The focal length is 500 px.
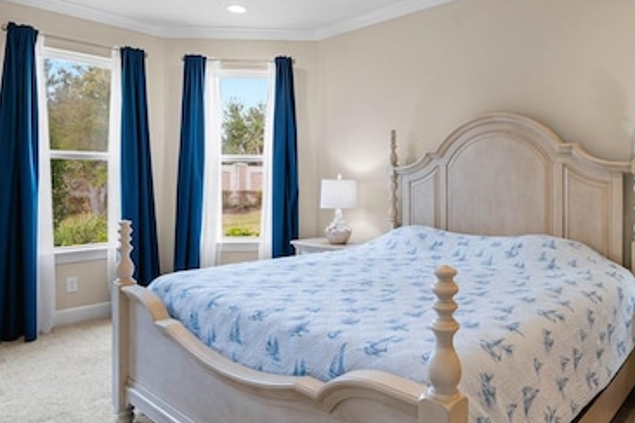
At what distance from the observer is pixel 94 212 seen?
15.3 ft

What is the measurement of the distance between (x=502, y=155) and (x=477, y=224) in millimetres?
505

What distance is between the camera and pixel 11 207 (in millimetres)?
4063

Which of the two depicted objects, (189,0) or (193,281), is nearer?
(193,281)

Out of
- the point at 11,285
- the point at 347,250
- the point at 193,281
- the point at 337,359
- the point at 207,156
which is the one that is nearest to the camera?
the point at 337,359

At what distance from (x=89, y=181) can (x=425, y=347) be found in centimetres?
400

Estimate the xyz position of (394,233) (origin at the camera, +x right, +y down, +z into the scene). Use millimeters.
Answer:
(569, 154, 3518)

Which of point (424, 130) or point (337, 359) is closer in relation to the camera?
point (337, 359)

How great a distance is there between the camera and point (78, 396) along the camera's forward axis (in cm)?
302

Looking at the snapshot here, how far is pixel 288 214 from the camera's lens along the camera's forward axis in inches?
188

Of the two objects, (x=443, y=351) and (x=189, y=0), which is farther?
(x=189, y=0)

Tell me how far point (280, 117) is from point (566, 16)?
263 centimetres

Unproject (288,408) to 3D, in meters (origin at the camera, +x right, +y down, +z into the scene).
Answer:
(-0.08, 0.64, 1.64)

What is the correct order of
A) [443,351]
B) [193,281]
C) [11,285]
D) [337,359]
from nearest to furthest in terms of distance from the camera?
[443,351]
[337,359]
[193,281]
[11,285]

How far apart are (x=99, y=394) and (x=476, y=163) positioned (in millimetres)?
2729

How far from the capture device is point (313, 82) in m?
4.83

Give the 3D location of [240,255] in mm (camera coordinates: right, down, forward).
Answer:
(-714, 426, 4958)

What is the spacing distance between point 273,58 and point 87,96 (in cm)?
164

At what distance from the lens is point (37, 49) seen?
4.19 m

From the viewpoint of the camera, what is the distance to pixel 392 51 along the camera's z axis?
410cm

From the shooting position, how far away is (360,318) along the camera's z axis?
5.73 ft

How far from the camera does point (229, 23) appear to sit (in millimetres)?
4686

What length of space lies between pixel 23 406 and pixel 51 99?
2.56 m
